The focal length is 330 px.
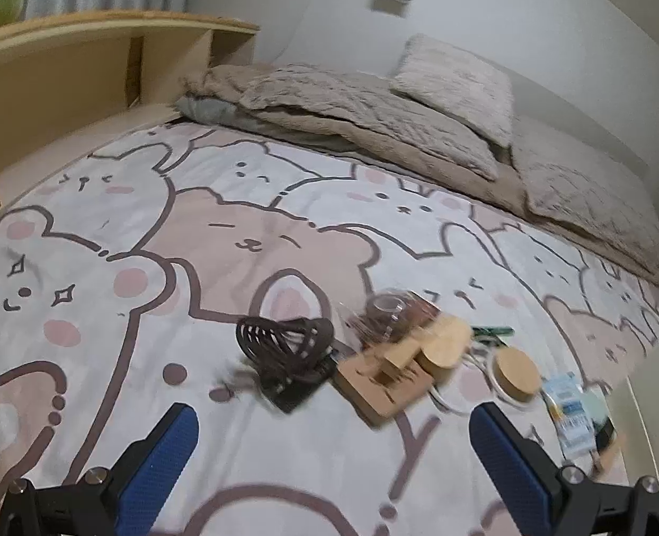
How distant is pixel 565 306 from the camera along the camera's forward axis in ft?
1.480

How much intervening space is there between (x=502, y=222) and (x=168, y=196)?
0.661 metres

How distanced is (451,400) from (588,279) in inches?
22.33

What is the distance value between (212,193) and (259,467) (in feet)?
1.343

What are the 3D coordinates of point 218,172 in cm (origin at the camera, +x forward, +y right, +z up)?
(53.7, -19.3, 17.3)

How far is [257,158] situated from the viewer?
614 millimetres

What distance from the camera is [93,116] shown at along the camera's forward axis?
0.669m

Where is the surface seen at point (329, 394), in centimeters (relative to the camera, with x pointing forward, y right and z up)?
(25.6, 0.0, -10.4)

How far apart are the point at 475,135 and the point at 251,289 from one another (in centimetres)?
79.3

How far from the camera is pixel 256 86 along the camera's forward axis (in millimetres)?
718

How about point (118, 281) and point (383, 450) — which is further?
point (118, 281)

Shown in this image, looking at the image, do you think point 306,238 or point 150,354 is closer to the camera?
point 150,354

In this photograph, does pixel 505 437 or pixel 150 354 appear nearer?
pixel 505 437

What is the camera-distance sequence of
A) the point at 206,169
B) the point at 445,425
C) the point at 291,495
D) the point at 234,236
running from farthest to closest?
1. the point at 206,169
2. the point at 234,236
3. the point at 445,425
4. the point at 291,495

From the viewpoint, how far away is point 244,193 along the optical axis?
0.500 m

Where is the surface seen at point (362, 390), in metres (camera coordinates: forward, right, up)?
(0.248, 0.027, -0.098)

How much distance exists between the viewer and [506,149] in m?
0.882

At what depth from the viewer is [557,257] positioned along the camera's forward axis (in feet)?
1.967

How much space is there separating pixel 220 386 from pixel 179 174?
0.408 meters

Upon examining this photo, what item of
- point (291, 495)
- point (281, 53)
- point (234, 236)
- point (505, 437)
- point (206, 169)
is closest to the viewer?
point (505, 437)

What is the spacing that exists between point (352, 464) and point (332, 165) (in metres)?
0.587

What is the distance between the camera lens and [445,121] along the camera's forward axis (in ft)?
2.593

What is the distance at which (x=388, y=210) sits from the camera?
0.562 m
